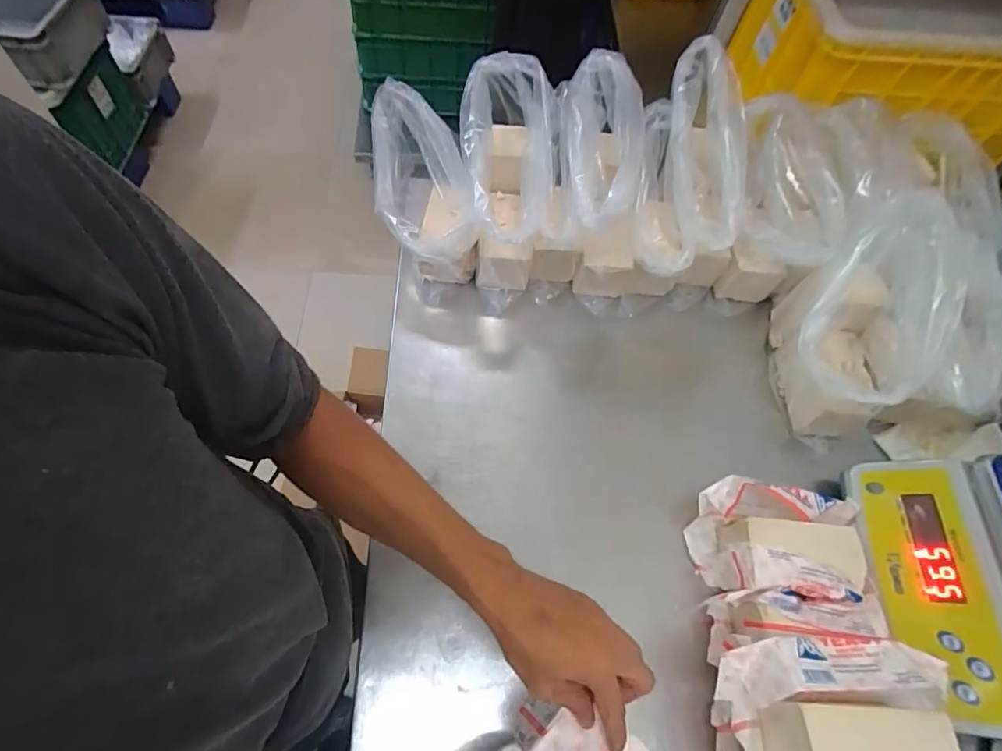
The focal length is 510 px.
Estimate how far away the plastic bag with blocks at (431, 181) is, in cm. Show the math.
Edge pixels: (404, 83), (433, 282)
Real size ≈ 25.3 cm
Size in the image = sqrt((433 - 404)^2 + (282 - 83)^2) = 201 px
Distance = focal length * real size / size in the image = 510 * 25.3 / 201 = 64.2 cm
